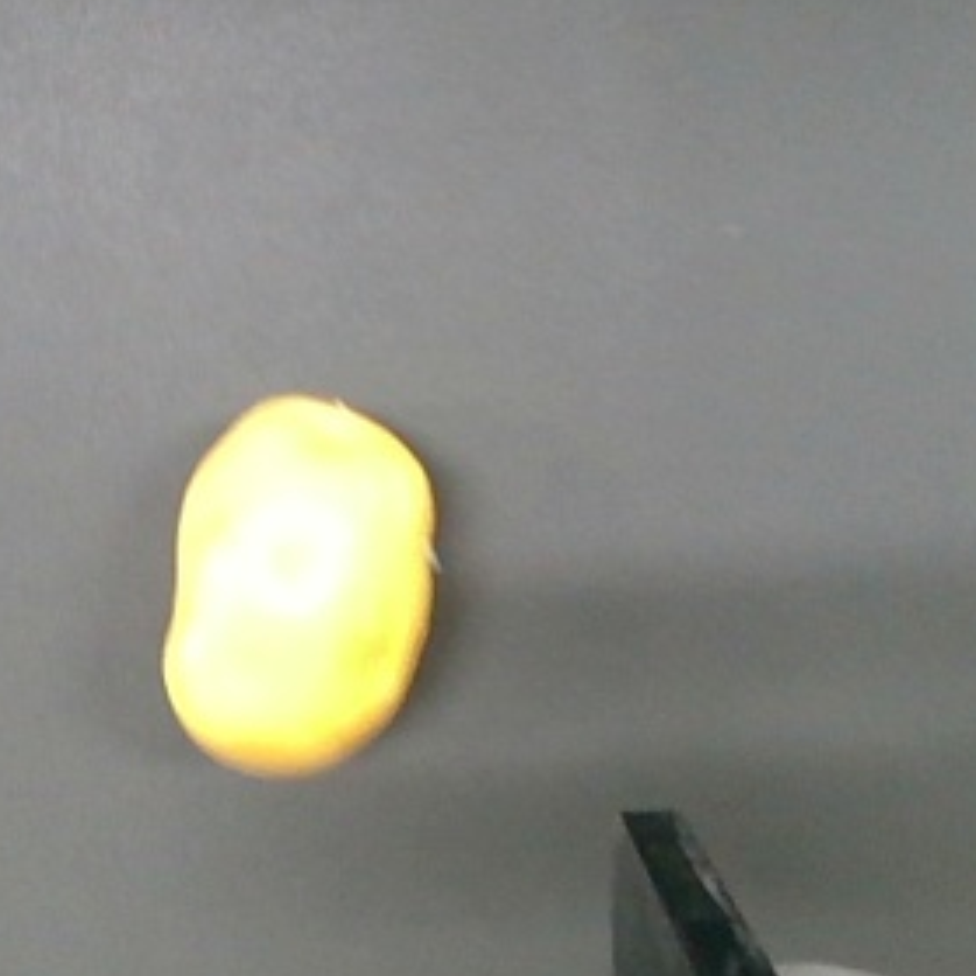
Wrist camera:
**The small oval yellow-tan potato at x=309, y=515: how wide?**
63 mm

